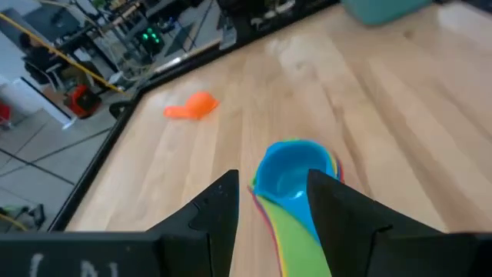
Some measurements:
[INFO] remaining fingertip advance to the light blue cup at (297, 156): 0.124 m
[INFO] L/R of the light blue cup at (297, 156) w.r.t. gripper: Right
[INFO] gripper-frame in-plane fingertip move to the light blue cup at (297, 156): Right by 0.037 m; down by 0.041 m
